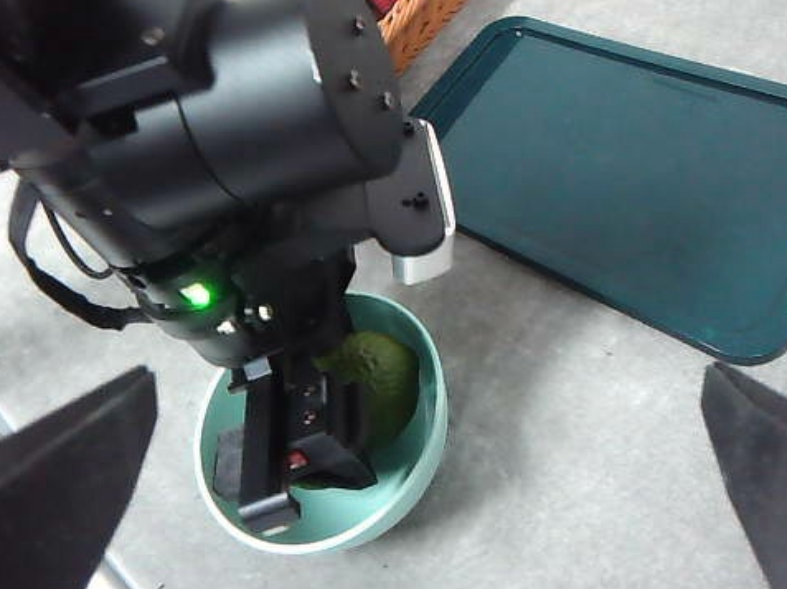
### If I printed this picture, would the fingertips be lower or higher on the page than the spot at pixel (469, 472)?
higher

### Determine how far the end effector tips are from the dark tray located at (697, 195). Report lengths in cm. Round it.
31 centimetres

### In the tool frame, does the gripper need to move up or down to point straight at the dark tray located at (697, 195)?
down

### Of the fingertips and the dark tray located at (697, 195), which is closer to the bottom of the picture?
the fingertips

